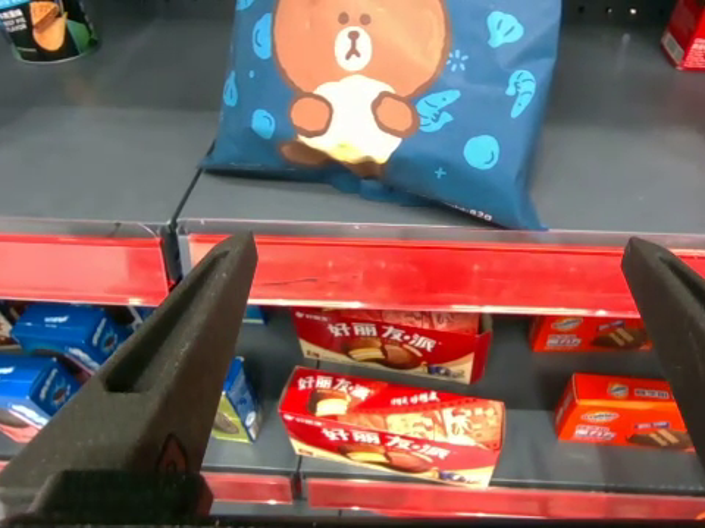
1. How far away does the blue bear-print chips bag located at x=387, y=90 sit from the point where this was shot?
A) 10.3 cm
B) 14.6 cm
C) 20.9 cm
C)
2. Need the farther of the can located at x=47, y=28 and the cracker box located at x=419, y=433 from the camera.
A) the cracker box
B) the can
A)
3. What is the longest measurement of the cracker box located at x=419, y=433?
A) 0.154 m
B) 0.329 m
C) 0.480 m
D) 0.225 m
D)
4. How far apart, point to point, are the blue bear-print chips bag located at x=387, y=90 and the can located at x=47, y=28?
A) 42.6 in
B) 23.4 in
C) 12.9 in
C)
